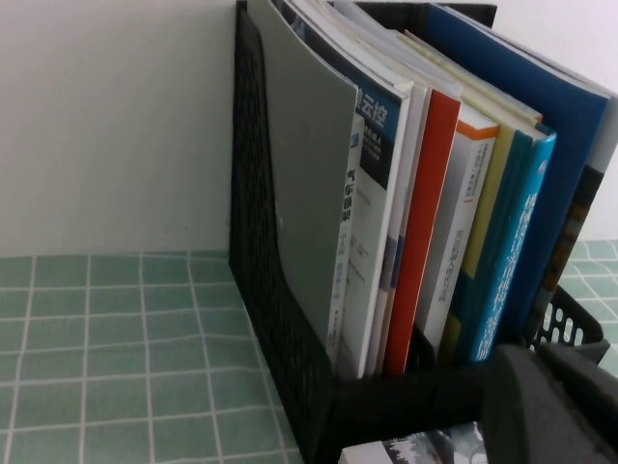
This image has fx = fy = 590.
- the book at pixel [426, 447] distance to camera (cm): 41.9
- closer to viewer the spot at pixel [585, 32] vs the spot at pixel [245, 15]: spot at pixel [245, 15]
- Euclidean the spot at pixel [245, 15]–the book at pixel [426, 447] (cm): 35.5
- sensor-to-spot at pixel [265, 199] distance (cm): 48.1
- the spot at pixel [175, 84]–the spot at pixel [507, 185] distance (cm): 31.3
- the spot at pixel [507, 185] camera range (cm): 35.5
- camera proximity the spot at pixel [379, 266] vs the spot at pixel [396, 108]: spot at pixel [396, 108]
